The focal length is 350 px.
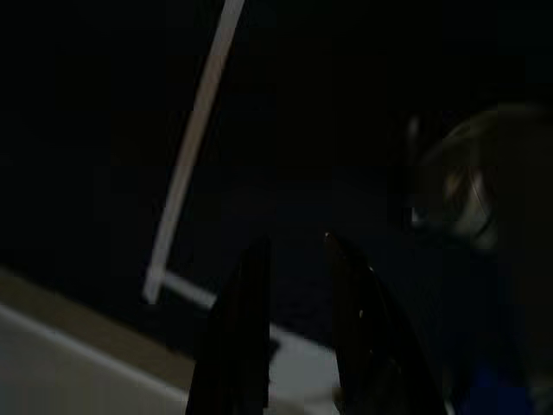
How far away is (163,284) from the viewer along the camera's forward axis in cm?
72.2
